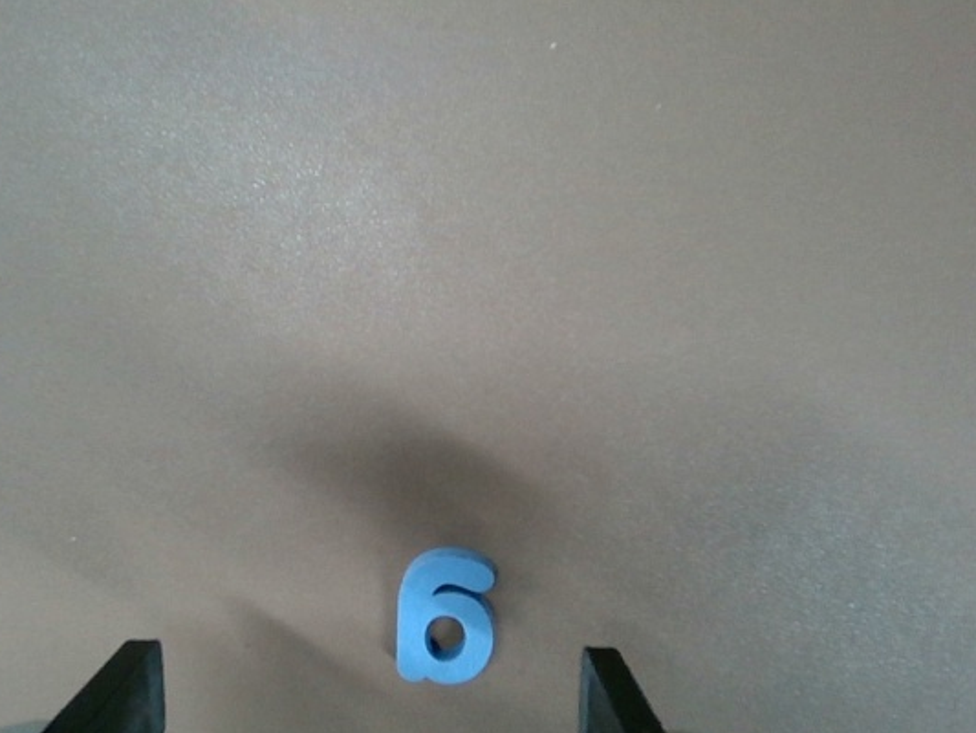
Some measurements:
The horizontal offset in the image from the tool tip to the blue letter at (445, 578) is 0.017 meters right.
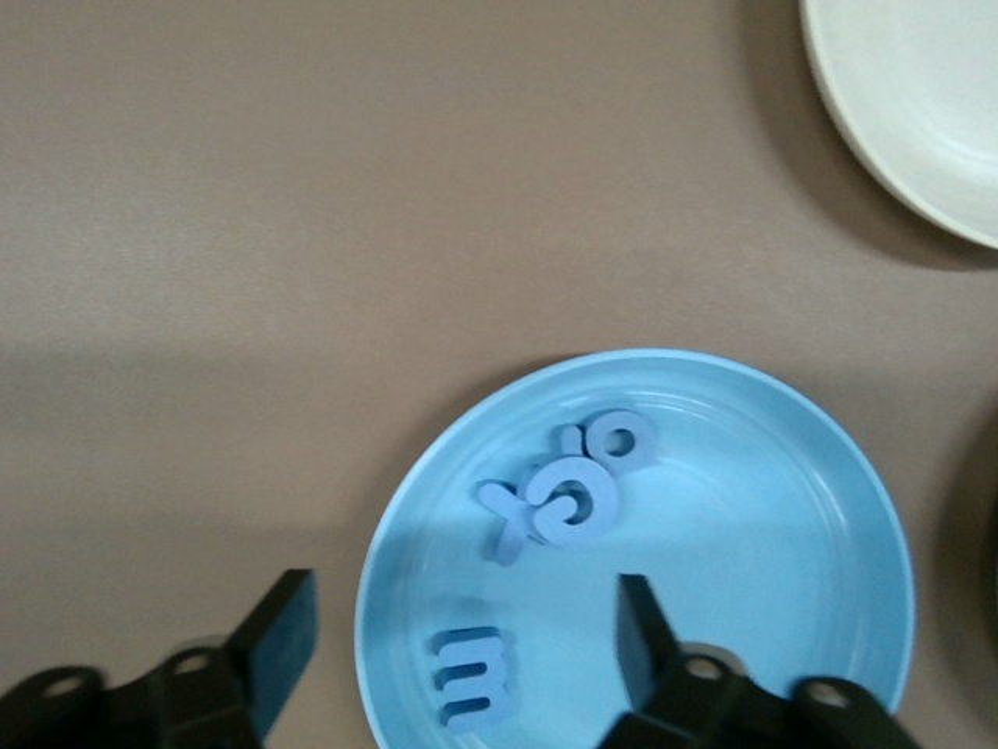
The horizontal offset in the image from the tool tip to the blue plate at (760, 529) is 0.106 meters right.
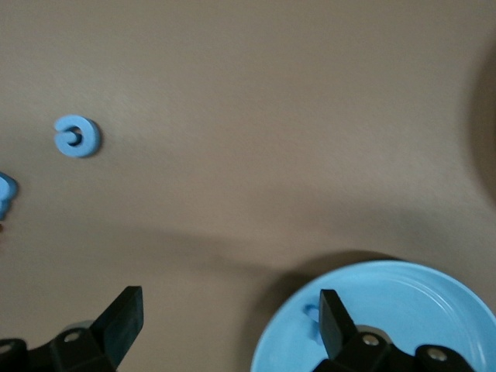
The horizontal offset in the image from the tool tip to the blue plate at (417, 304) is 0.142 meters right.
